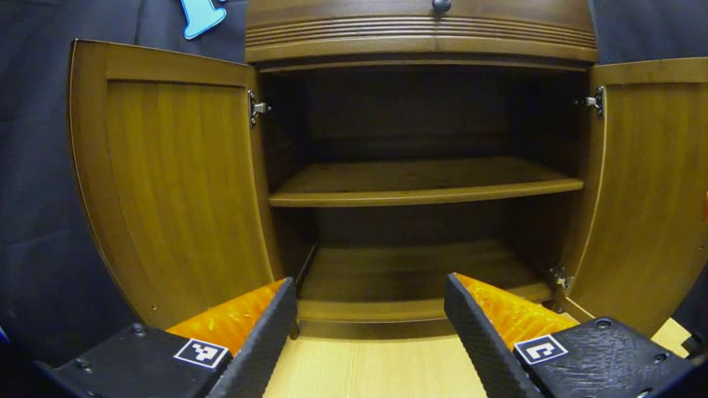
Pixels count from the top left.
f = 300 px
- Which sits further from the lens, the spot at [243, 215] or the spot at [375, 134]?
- It would be the spot at [375, 134].
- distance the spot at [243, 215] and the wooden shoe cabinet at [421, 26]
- Roughly 36.0 centimeters.
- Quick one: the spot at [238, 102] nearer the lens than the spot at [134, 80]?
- No
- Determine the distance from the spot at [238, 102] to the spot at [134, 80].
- Just about 17.4 centimeters.
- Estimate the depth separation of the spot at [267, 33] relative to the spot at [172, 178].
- Around 8.7 centimeters deeper.
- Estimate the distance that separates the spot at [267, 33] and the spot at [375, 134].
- Somewhere around 41.6 centimeters.
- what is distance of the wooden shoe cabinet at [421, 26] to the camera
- 30.7 centimeters or so.
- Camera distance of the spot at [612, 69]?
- 25.7 centimeters from the camera.
